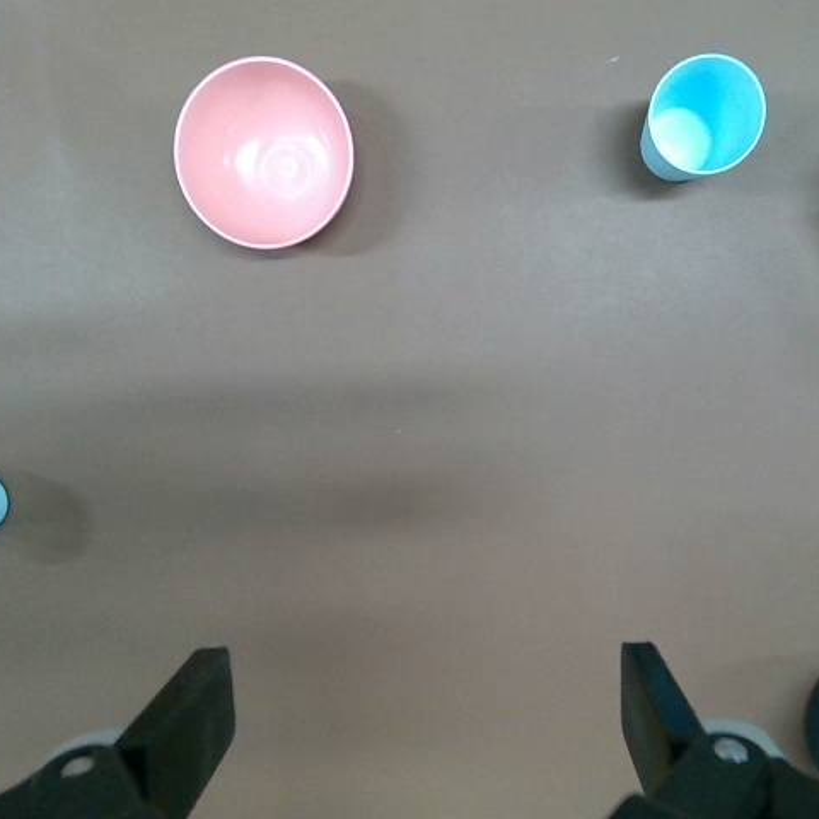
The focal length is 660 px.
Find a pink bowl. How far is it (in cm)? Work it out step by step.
Location: (261, 140)
Edges: (263, 57), (263, 248)
Size in pixels = 248 − 57 = 191 px
True size ≈ 13.6 cm
Depth = focal length × true size / size in pixels = 660 × 13.6 / 191 = 47.0 cm
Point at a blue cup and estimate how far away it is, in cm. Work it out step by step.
Location: (705, 111)
Edges: (702, 55), (702, 174)
Size in pixels = 174 − 55 = 119 px
True size ≈ 8.6 cm
Depth = focal length × true size / size in pixels = 660 × 8.6 / 119 = 47.7 cm
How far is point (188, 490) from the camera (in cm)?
58.1
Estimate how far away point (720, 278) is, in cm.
52.8
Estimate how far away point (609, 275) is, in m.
0.53
